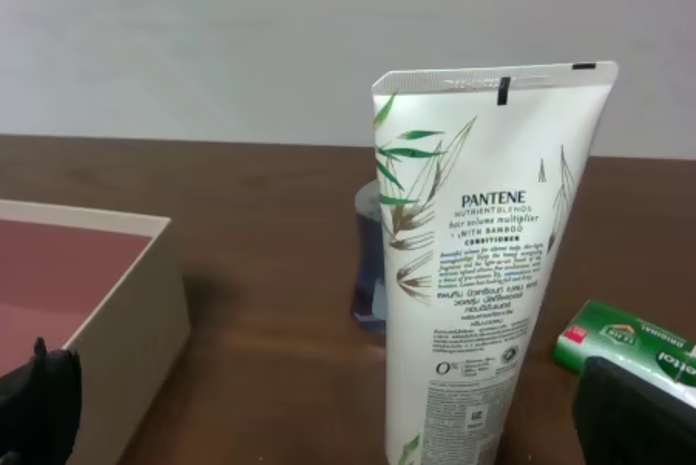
Would taping a card over the left half of the image leave the soap box located at x=650, y=352 mostly uncovered?
yes

Starting from the middle of the photo, should the arm slide right or left to avoid the soap box located at x=650, y=352?
left

Were the Pantene tube located at x=485, y=260 moved across to the gripper's other side, would it appear left of the gripper in the image?
yes

Taking x to grow rightward, would the offset dx = x_object - x_centre for the Pantene tube located at x=485, y=260 be positive or negative?
positive

